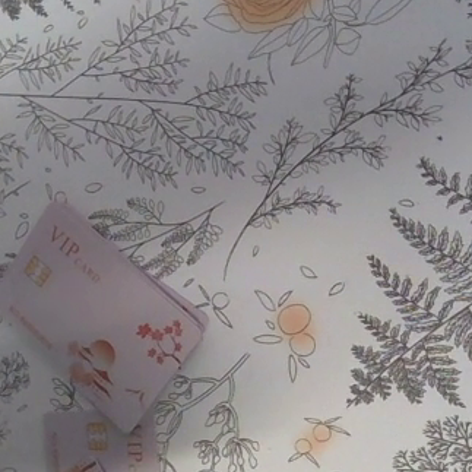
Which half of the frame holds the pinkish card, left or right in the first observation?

left

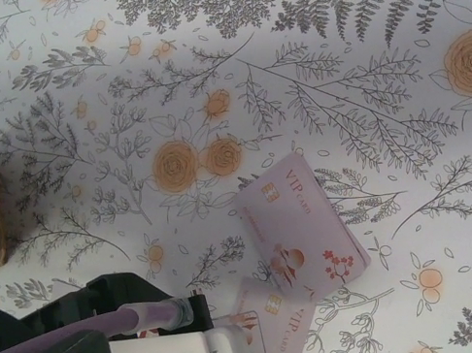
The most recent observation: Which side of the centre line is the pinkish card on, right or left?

right

